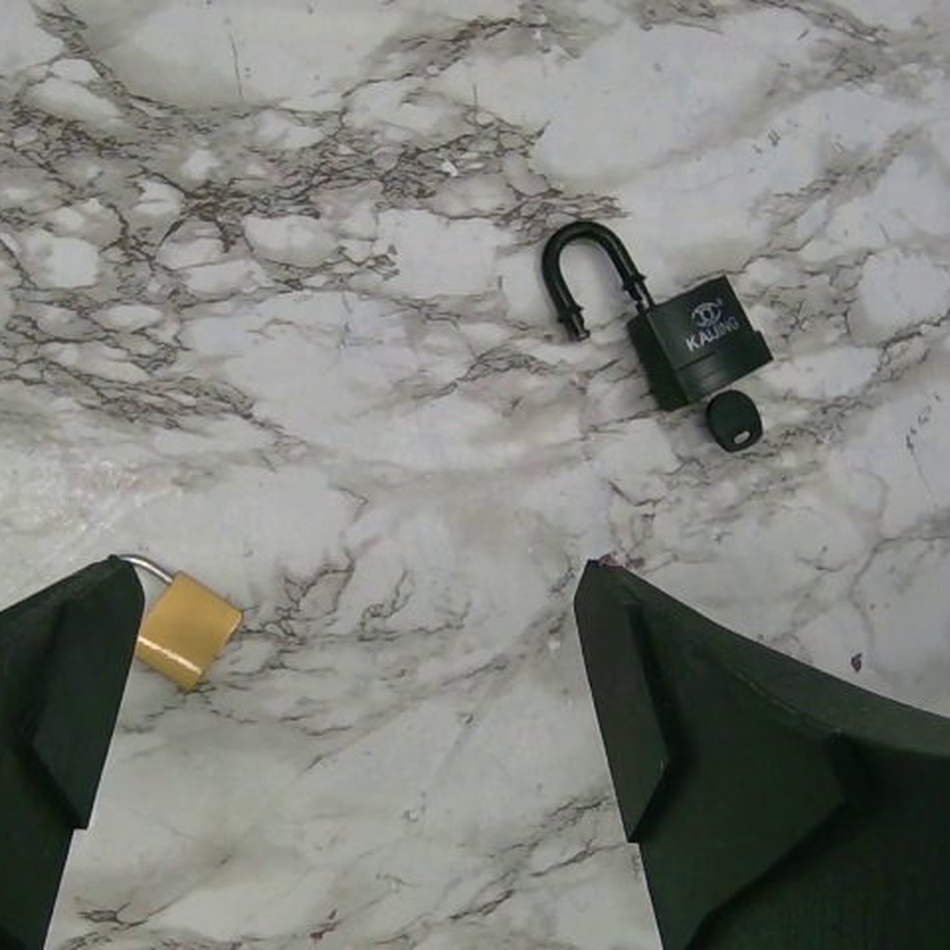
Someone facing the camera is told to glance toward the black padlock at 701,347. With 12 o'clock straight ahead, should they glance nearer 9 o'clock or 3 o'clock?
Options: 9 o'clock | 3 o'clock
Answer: 9 o'clock
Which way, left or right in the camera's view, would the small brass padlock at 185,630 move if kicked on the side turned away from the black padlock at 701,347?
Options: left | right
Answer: right
